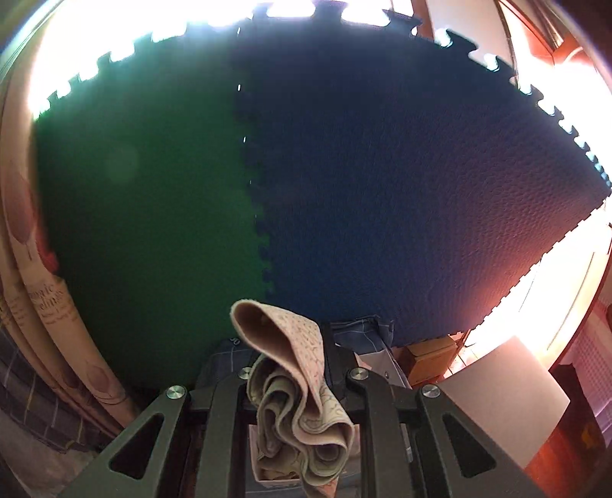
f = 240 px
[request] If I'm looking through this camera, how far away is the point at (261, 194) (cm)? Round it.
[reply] 40 centimeters.
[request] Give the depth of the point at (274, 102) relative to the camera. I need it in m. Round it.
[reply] 0.31 meters.
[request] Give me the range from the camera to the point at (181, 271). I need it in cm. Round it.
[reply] 47 centimeters.
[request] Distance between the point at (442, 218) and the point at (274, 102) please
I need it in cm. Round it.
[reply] 43 centimeters.
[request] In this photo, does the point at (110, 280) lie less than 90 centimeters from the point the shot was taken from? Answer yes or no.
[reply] Yes.
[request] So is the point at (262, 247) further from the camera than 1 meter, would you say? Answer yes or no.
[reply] No.
